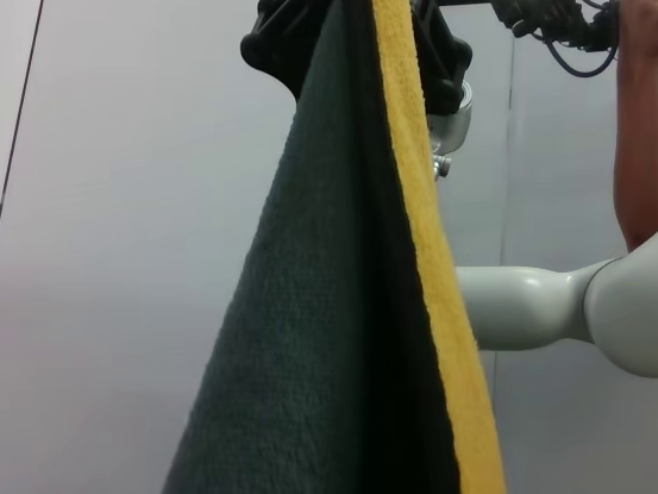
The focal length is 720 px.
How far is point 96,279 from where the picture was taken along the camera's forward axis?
800 mm

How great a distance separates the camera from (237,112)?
0.851 metres

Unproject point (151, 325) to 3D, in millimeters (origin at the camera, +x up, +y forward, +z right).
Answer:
(-86, 795, -193)

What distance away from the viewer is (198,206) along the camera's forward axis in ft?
2.709

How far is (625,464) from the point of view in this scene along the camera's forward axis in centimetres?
118.0

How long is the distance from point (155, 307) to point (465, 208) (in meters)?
0.708

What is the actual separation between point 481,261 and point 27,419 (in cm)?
81.4

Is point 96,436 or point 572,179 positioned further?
point 572,179

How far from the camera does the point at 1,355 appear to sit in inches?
30.54

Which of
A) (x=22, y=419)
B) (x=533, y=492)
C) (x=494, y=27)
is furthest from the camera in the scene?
(x=494, y=27)

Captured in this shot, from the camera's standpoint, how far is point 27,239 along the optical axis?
2.626ft

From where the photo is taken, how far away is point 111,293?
79.8cm

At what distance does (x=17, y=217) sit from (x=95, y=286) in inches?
4.56

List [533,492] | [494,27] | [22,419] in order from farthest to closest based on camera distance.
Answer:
[494,27] → [533,492] → [22,419]

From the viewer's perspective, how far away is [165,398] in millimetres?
781

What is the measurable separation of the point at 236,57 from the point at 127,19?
0.135 m

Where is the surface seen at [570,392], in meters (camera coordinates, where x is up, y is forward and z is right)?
(-0.238, 1.200, 0.396)

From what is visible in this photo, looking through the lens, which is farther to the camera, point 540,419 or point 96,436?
point 540,419

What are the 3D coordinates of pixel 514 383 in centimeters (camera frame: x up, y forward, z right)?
(-22.6, 120.3, 30.6)

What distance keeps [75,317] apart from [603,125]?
39.99 inches

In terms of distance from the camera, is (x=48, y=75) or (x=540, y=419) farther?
(x=540, y=419)

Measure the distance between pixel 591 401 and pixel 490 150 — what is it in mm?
482

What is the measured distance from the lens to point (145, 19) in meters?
0.864
